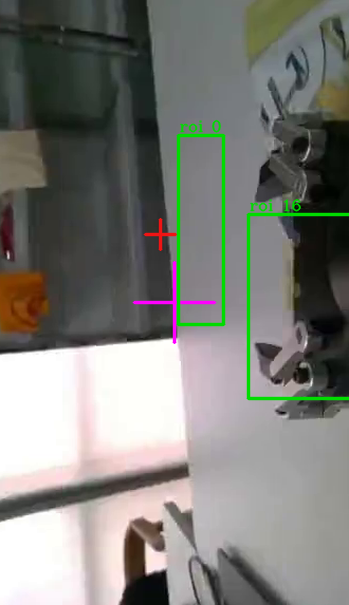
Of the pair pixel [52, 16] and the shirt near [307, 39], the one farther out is pixel [52, 16].
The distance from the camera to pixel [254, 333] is 15.0 inches.
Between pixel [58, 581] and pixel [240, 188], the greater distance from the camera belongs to pixel [58, 581].
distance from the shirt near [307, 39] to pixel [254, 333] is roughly 10.6 inches
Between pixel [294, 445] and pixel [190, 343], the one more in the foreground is pixel [294, 445].
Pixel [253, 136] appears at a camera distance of 14.0 inches.
